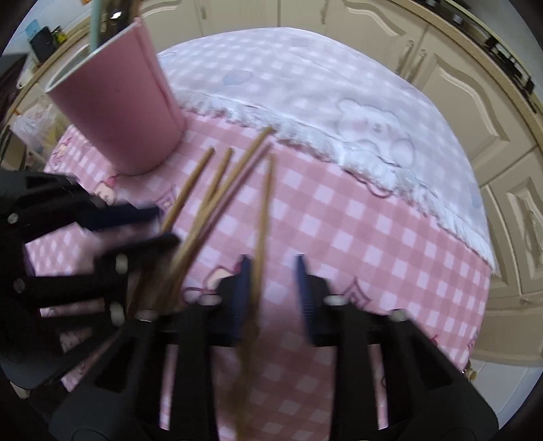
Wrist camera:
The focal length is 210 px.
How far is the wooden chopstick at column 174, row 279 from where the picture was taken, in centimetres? roughly 12 cm
